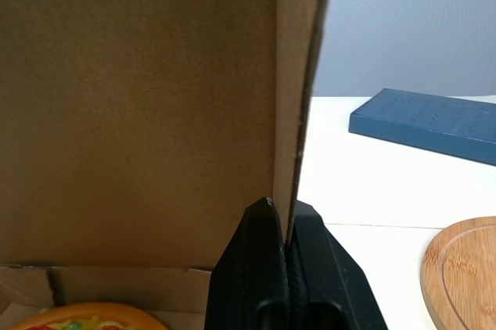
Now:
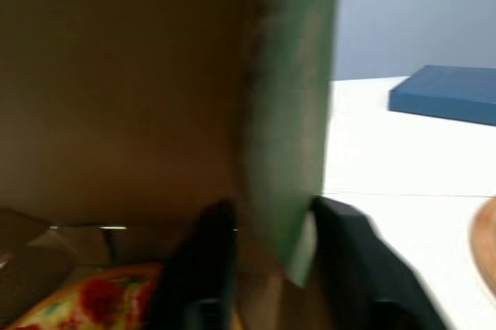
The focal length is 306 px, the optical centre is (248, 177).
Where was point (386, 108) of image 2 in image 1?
[347, 129]
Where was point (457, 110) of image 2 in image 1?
[412, 138]
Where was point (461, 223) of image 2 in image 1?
[413, 256]
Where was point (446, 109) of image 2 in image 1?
[403, 136]
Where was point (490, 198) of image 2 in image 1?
[439, 230]
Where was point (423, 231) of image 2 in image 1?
[378, 265]
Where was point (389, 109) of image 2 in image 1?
[350, 130]
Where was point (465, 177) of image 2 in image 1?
[418, 207]
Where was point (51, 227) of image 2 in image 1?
out of view
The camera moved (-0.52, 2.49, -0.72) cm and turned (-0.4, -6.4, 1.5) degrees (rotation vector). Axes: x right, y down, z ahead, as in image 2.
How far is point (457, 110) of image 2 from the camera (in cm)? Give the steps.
Match in image 1: (412, 138)
Lens distortion: small
Without the rotation = (412, 138) rotated by (0.4, 6.4, -1.5) degrees = (458, 128)
Parallax in y = 128 - 110 = 18 px
Pixels from centre = 128 - 177 = -49 px
Depth = (focal length * move down - pixels from centre * move ahead) / parallax = (306 * 2.49 - (-49) * (-0.72)) / 18 = (761.94 - 35.28) / 18 = 726.66 / 18 = 40.4 cm
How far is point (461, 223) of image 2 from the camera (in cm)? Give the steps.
Match in image 1: (413, 256)
Lens distortion: small
Without the rotation = (413, 256) rotated by (0.4, 6.4, -1.5) degrees = (462, 254)
Parallax in y = 254 - 223 = 31 px
Pixels from centre = 254 - 177 = 77 px
Depth = (focal length * move down - pixels from centre * move ahead) / parallax = (306 * 2.49 - 77 * (-0.72)) / 31 = (761.94 - (-55.44)) / 31 = 817.38 / 31 = 26.4 cm
